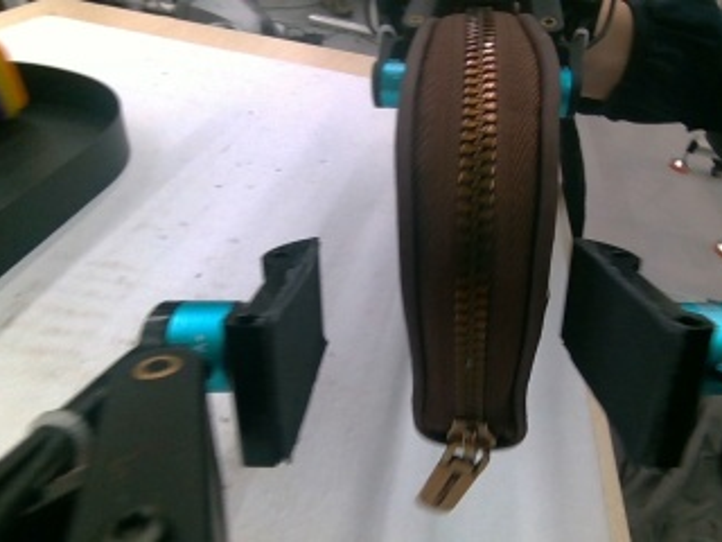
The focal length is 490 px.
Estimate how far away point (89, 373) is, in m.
0.20
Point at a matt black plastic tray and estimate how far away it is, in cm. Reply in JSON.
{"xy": [14, 175], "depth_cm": 28.7}
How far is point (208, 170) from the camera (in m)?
0.32
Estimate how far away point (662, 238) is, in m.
1.55
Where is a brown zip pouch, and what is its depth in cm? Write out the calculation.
Pixel: (477, 156)
Edge pixels: (400, 259), (549, 259)
Apparent span = 549 - 400 = 149 px
Real span ≈ 3.1 cm
Depth = focal length * real span / apparent span = 490 * 3.1 / 149 = 10.2 cm
